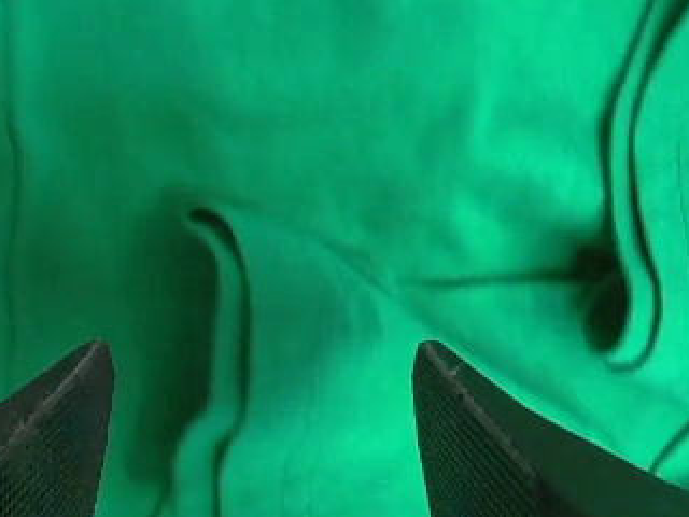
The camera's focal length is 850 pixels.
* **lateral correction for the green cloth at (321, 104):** right
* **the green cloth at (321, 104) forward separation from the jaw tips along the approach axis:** 0.05 m
